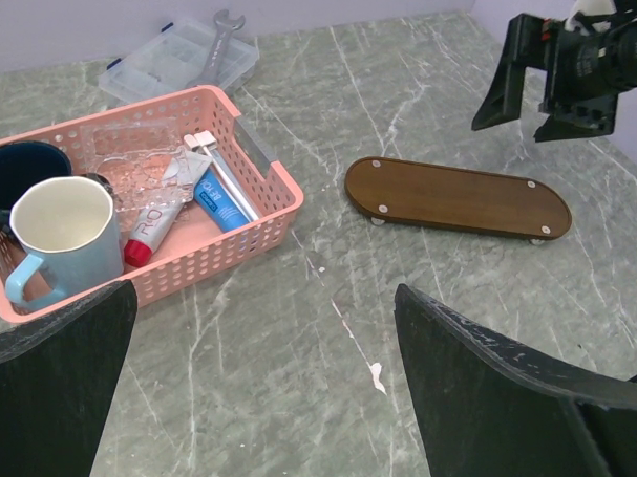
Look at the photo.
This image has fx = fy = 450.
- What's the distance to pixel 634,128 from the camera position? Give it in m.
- ~0.780 meters.
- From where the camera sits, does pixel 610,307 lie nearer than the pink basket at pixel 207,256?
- No.
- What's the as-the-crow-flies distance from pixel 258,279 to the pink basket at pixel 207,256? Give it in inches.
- ~3.1 inches.
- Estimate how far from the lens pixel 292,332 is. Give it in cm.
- ~47.6 centimeters.
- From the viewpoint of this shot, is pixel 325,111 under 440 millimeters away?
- No.
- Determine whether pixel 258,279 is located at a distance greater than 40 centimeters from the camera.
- Yes.
